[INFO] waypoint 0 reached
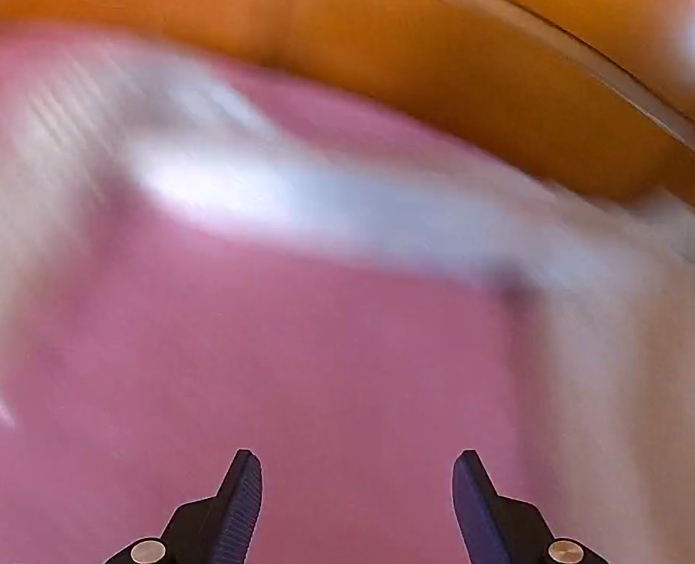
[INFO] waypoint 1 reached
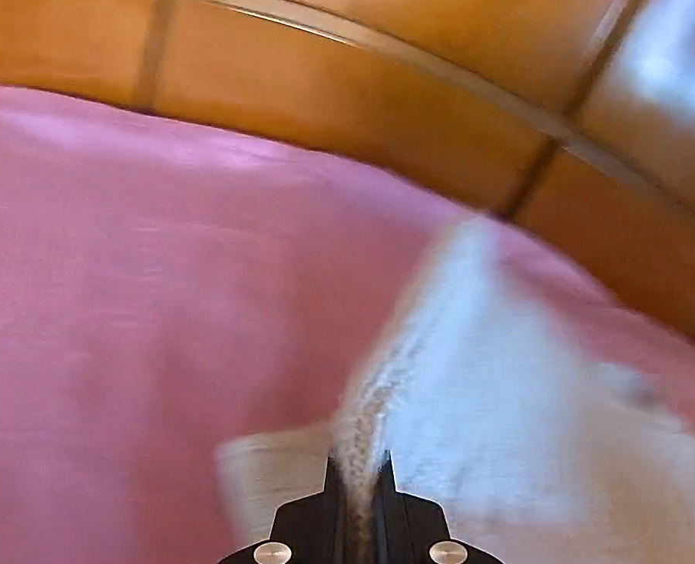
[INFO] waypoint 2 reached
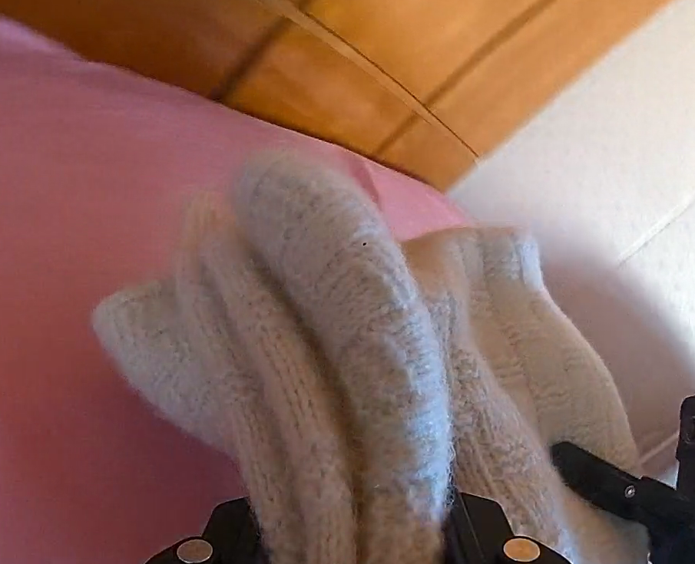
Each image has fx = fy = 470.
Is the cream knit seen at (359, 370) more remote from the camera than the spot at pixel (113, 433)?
no
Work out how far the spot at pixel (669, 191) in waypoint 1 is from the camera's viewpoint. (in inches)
The distance from the camera to the spot at pixel (669, 191) in waypoint 1 comes out to 17.9 inches.
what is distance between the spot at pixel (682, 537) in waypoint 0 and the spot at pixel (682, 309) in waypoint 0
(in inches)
A straight line from the spot at pixel (682, 537) in waypoint 0 to the spot at pixel (682, 309) in waypoint 0 would be 8.5 inches long.
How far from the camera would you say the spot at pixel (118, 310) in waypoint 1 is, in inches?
The estimated depth of the spot at pixel (118, 310) in waypoint 1 from the camera is 9.4 inches.
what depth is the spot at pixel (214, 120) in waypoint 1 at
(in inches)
The photo places the spot at pixel (214, 120) in waypoint 1 at a depth of 18.0 inches.
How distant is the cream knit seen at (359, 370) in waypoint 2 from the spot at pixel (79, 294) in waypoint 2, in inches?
The 3D distance between the spot at pixel (79, 294) in waypoint 2 and the cream knit seen at (359, 370) in waypoint 2 comes to 7.4 inches.
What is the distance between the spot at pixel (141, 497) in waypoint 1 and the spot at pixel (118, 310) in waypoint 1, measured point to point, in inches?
In the real scene, the spot at pixel (141, 497) in waypoint 1 and the spot at pixel (118, 310) in waypoint 1 are separated by 4.3 inches, point to point.
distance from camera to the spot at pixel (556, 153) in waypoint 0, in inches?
From the lens, the spot at pixel (556, 153) in waypoint 0 is about 16.0 inches away.
